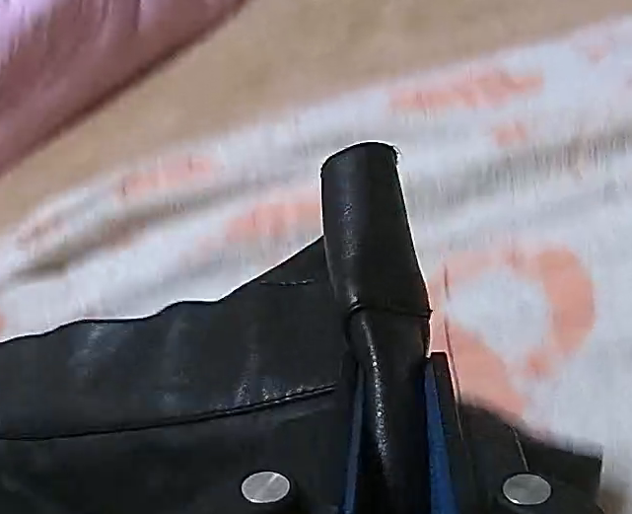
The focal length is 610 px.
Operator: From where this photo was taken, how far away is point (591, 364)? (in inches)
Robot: roughly 9.4 in
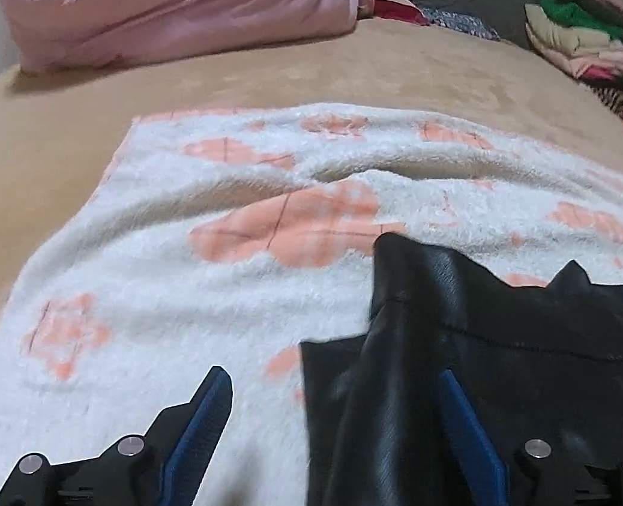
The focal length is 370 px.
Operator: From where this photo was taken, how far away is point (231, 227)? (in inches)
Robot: roughly 10.0 in
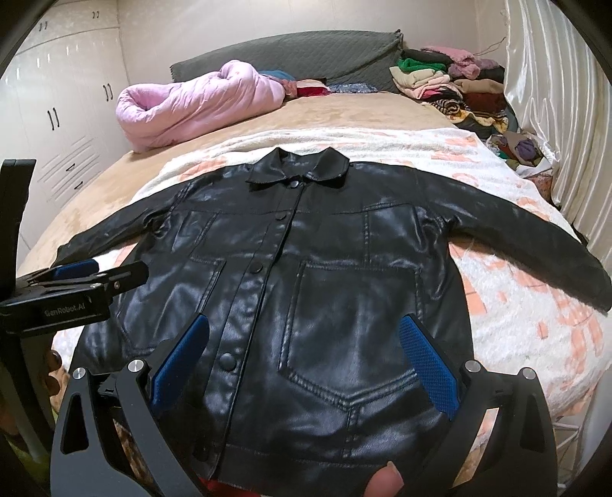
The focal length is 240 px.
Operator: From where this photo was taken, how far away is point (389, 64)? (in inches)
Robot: roughly 55.1 in
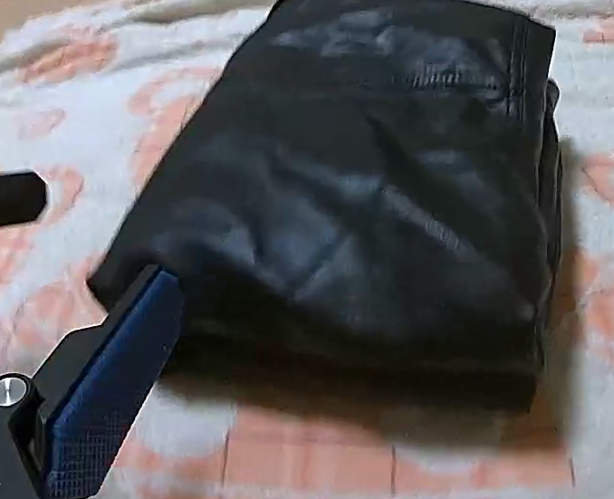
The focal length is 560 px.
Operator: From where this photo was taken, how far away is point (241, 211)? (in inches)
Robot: roughly 9.5 in
